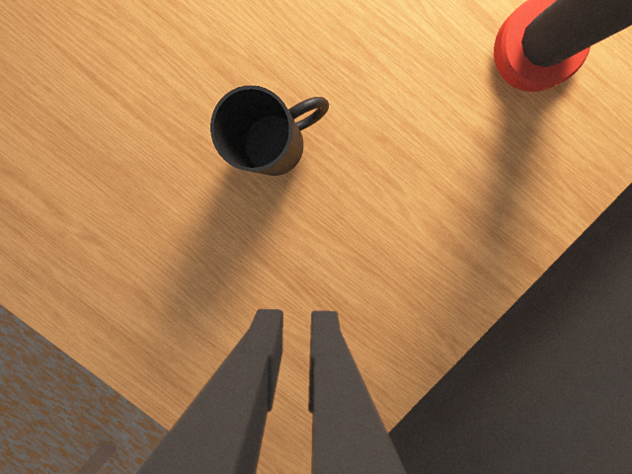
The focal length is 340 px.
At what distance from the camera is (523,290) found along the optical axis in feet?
1.322

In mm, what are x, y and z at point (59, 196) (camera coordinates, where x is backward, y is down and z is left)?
(-414, -50, 313)

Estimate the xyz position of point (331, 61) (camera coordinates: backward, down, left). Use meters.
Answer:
(-0.377, -0.194, -0.017)

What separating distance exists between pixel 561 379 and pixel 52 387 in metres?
1.883

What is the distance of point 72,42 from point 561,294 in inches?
31.95

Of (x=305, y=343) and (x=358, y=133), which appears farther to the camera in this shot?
(x=305, y=343)

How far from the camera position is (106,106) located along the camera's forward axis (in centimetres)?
39.6

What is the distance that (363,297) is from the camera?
1.357 ft

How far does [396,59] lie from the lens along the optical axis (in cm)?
37.3

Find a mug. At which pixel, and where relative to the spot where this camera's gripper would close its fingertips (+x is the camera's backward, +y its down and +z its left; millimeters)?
[262,129], offset (-273, -154, 55)

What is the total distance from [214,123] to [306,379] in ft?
1.057

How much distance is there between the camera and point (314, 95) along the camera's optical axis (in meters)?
0.383

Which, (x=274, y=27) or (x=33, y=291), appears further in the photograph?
(x=33, y=291)

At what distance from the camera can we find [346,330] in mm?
421

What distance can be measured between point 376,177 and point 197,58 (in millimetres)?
243

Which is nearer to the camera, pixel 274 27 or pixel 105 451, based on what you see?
pixel 274 27

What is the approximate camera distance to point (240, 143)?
36.8 cm

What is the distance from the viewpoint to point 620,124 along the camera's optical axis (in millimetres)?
371
